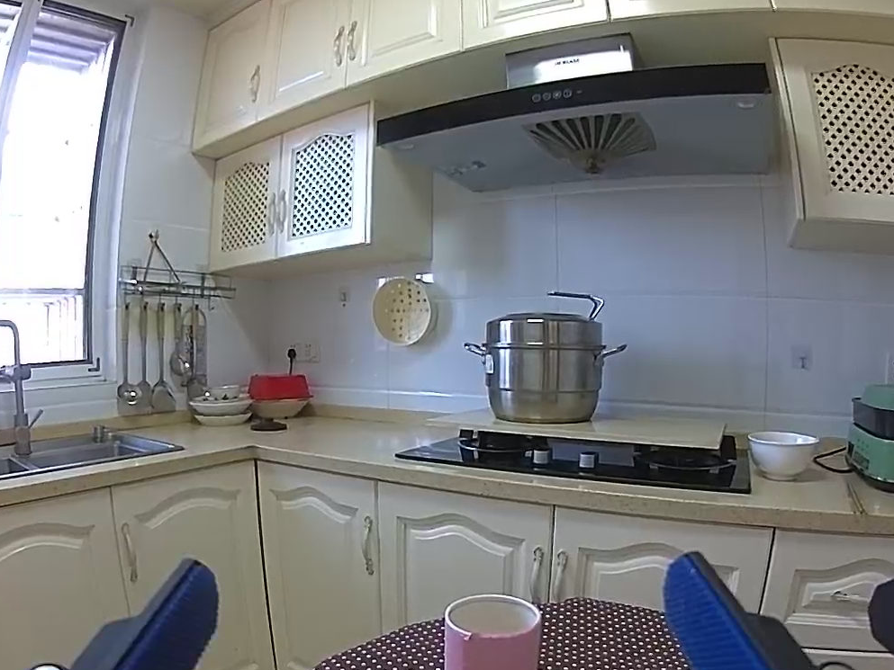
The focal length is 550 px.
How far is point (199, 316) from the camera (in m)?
1.625
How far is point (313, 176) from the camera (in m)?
1.406
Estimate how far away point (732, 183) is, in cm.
109.7
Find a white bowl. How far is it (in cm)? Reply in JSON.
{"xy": [782, 451], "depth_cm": 82.5}
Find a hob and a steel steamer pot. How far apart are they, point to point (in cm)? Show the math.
Hob: pixel (579, 461), depth ≈ 101.6 cm
Steel steamer pot: pixel (542, 366), depth ≈ 106.2 cm
Offset across the image ≈ 19.3 cm
Depth offset = 106.2 − 101.6 = 4.6 cm
Straight-line distance = √(offset across the image² + depth offset²) = √(19.3² + 4.6²) = 19.8 cm
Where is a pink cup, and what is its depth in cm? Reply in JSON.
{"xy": [492, 664], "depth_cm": 37.9}
